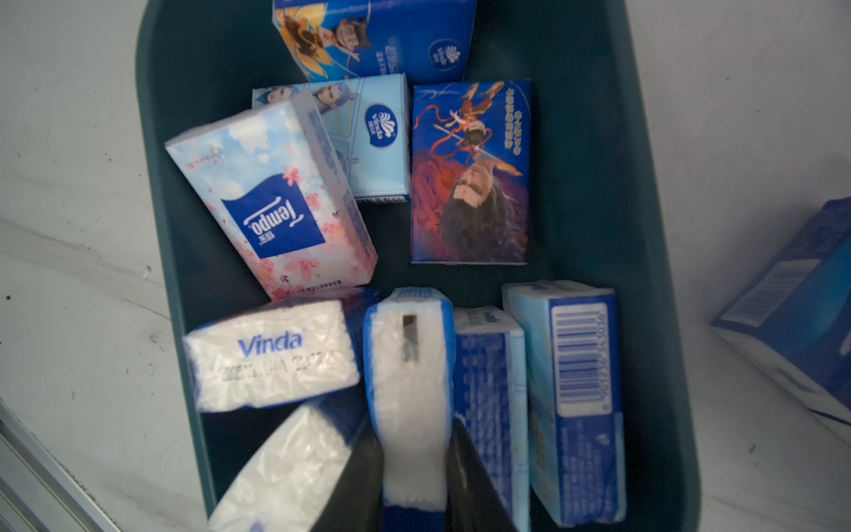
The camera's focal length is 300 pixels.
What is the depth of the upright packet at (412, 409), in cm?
8.2
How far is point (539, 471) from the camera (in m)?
0.114
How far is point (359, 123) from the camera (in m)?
0.134
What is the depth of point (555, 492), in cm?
10.4
